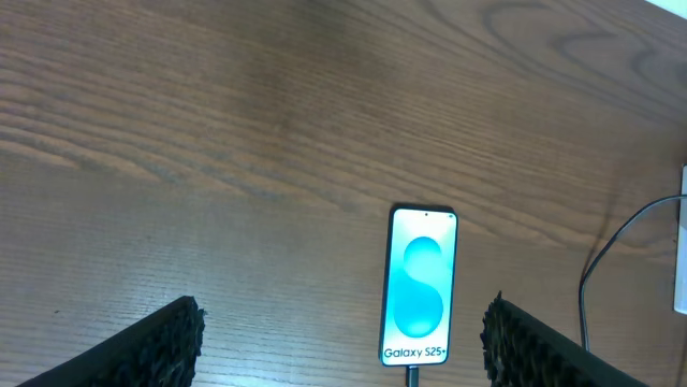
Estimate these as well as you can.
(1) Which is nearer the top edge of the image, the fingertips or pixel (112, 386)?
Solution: the fingertips
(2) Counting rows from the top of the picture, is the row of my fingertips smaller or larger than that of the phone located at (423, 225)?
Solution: larger
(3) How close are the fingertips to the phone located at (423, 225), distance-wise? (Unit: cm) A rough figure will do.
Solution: around 27 cm
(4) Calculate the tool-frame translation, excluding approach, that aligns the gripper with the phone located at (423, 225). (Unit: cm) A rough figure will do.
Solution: 8 cm to the right, 11 cm down
